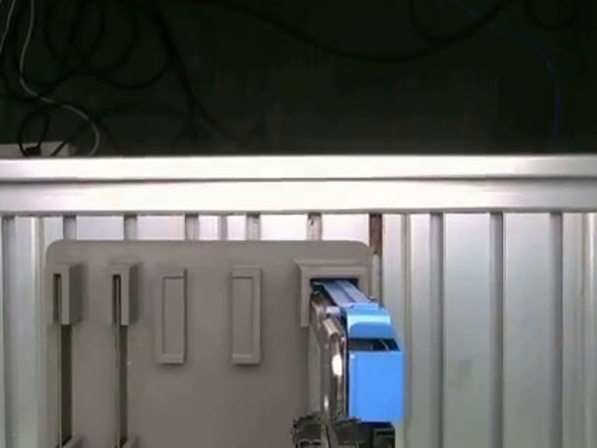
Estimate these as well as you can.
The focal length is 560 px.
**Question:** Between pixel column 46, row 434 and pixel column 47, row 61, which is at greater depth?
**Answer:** pixel column 47, row 61

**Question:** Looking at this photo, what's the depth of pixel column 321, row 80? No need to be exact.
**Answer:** 47 inches

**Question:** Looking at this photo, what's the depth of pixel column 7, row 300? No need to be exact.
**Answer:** 14 inches

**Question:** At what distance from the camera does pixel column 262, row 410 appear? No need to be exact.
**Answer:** 14 inches

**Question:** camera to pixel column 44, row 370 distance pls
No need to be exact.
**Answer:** 14 inches

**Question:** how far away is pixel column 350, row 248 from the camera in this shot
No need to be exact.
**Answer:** 14 inches

